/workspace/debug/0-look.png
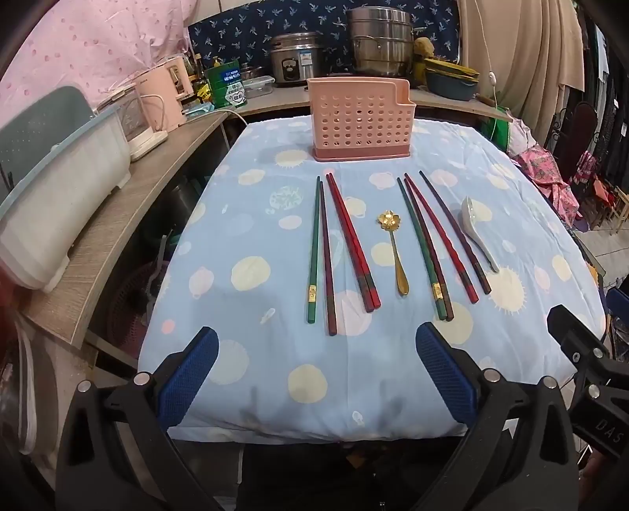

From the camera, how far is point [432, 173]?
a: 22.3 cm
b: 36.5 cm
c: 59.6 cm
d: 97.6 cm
b: 36.5 cm
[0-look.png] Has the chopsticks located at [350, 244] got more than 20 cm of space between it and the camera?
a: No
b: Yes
b: Yes
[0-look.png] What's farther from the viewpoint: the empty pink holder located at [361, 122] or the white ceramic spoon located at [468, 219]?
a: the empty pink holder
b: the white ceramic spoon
a: the empty pink holder
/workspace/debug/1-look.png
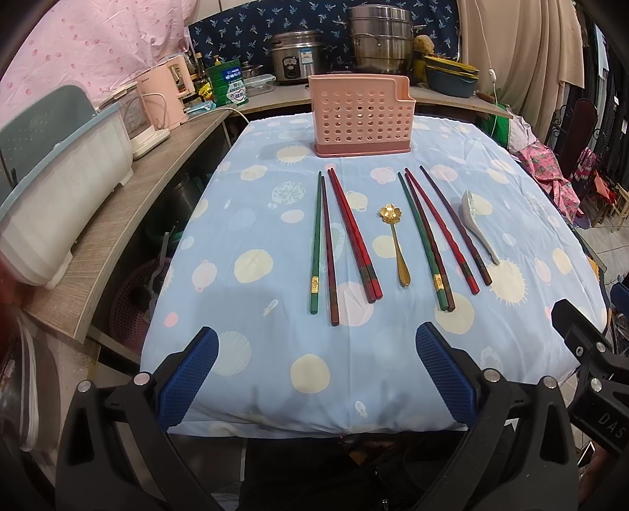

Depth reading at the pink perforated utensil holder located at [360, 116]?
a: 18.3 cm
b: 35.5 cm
b: 35.5 cm
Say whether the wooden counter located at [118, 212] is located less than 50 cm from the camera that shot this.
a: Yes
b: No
a: Yes
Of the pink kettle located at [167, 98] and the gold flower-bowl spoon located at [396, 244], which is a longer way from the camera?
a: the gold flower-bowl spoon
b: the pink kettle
b: the pink kettle
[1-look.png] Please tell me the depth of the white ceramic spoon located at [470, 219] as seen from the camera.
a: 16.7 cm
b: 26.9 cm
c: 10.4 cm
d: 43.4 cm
b: 26.9 cm
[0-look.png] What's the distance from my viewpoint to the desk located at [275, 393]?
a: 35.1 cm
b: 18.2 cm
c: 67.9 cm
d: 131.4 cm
b: 18.2 cm
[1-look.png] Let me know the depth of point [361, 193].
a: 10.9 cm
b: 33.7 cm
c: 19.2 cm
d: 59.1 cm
b: 33.7 cm
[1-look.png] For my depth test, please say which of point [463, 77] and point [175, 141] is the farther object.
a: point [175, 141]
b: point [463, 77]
b: point [463, 77]
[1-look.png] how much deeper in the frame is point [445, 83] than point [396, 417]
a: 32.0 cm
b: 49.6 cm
b: 49.6 cm
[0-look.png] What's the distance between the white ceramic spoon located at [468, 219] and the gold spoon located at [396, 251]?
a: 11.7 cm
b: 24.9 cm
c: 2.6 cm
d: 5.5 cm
a: 11.7 cm
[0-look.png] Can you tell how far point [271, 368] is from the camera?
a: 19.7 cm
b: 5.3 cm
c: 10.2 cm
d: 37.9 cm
a: 19.7 cm
